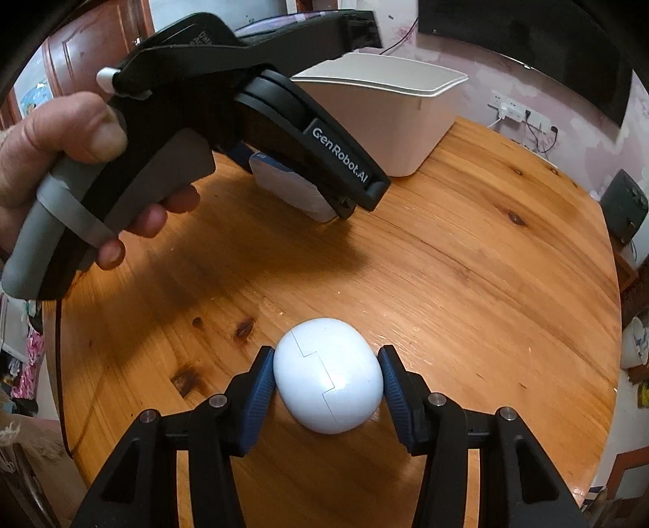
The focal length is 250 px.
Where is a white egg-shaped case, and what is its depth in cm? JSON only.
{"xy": [329, 382], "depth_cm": 9.2}
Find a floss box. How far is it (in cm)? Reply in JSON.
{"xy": [292, 191], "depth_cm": 17.4}
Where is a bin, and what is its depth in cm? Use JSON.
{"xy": [390, 118], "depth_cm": 14.9}
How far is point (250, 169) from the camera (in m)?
0.213
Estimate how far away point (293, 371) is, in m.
0.098
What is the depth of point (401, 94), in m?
0.127
